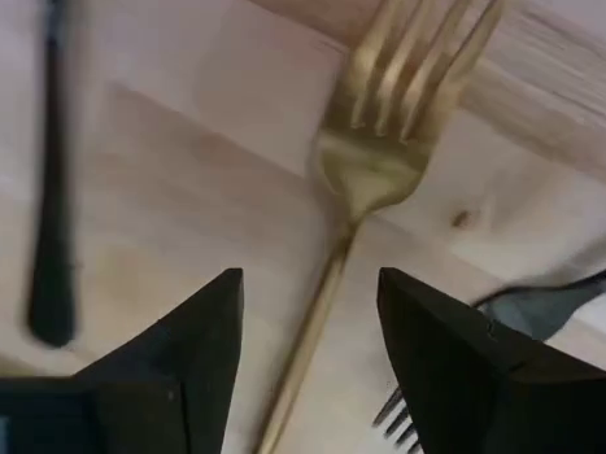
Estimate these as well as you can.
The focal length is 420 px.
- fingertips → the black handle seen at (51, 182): 7.7 centimeters
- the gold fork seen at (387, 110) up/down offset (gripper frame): 4.4 centimeters up
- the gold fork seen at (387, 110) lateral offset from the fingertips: 1.4 centimeters to the right
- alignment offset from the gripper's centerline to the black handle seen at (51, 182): 7.2 centimeters to the left, 2.4 centimeters up
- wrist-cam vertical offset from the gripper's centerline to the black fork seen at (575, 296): 0.3 centimeters down
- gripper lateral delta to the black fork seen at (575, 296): 6.7 centimeters to the right
